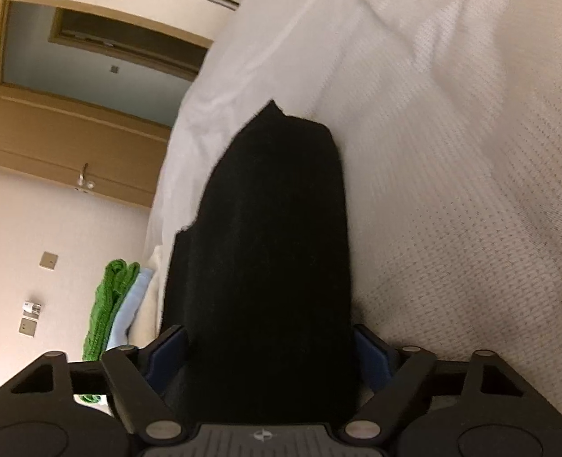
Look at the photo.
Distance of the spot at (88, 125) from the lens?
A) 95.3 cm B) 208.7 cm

B

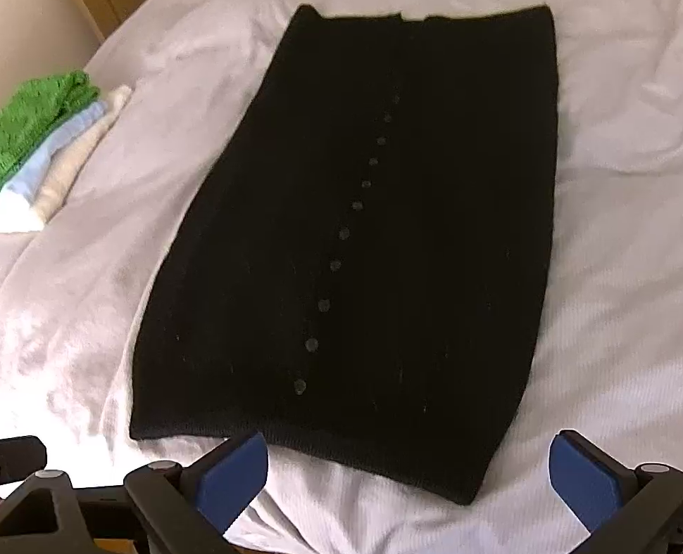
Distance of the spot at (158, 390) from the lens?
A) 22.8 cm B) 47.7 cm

B

